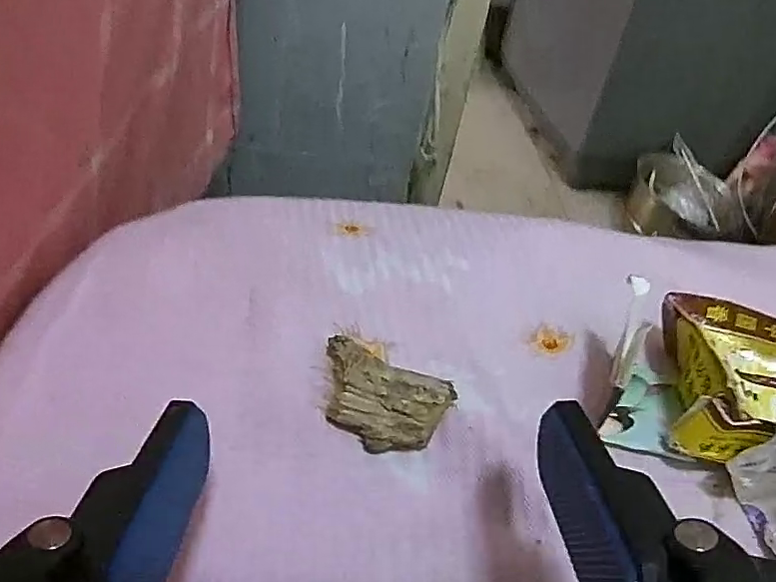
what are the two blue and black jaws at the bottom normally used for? they're used for gripping and picking things up.
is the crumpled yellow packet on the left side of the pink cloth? no, the yellow packet is on the right side.
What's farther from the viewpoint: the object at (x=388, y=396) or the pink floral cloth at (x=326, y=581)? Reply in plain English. The more distant is the object at (x=388, y=396).
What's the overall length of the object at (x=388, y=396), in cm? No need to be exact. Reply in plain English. Maybe 3 cm.
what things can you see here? there's a rough brown chunk that looks like wood or bark, a crumpled yellow packet, some other wrappers, a pink cloth, a red cloth and the gripper's jaws.
